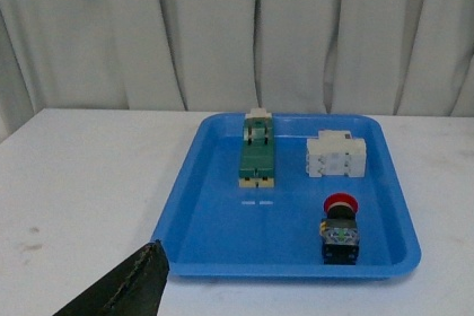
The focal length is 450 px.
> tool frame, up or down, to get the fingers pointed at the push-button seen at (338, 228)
In the gripper's own frame, pointing straight at the push-button seen at (338, 228) requires the gripper to move down.
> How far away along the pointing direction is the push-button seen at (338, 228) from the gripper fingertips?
The forward distance from the fingertips along the gripper's pointing direction to the push-button seen at (338, 228) is 27.7 cm.
